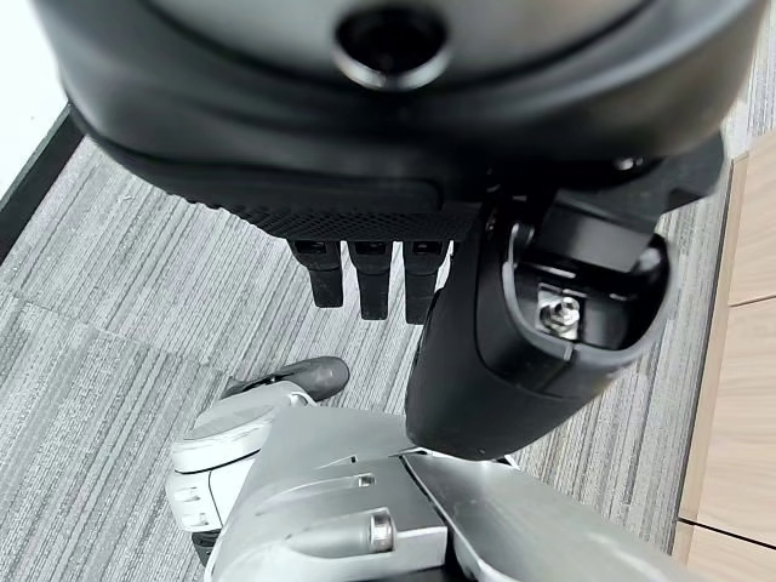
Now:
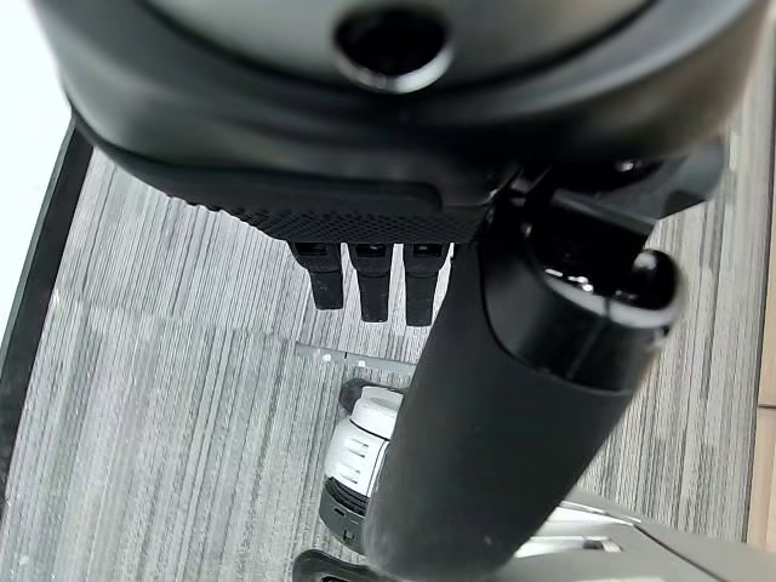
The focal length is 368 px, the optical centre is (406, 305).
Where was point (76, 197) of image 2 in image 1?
[41, 197]
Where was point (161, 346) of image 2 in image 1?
[87, 357]
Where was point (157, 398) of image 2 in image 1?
[67, 410]
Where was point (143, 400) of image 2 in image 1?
[53, 410]
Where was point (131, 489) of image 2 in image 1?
[17, 502]
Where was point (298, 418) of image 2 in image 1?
hidden
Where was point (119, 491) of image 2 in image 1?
[4, 502]
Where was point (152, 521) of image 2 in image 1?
[30, 541]
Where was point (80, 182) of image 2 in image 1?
[51, 182]
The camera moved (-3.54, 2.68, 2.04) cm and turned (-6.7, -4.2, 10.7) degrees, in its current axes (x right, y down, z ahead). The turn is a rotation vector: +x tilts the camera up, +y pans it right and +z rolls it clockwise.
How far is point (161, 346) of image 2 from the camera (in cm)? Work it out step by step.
In image 1: (87, 357)
Lens distortion: small
With the camera's turn undone = (87, 357) rotated by (6.7, 4.2, -10.7) degrees = (146, 364)
Disparity in y = 364 - 346 = 18 px
Pixels from centre = 364 - 305 = 59 px
Depth = (focal length × move down - pixels from centre × move ahead) / disparity = (368 × 2.68 - 59 × 2.04) / 18 = (986.24 - 120.36) / 18 = 865.88 / 18 = 48.1 cm
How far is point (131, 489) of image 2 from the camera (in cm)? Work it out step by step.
In image 1: (17, 502)
Lens distortion: too large to triangulate
Estimated depth ≈ 47.3 cm
